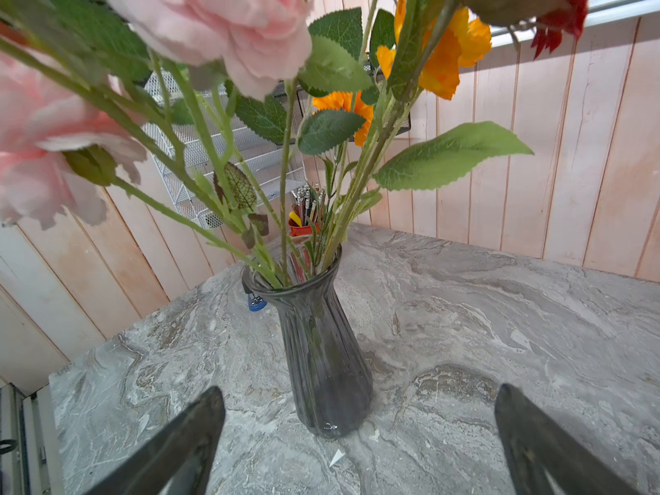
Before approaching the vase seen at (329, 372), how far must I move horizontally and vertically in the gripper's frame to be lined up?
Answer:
left 3.7 cm, down 16.2 cm
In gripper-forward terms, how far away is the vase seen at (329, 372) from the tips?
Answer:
around 14.7 cm
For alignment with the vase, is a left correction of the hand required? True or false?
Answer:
true
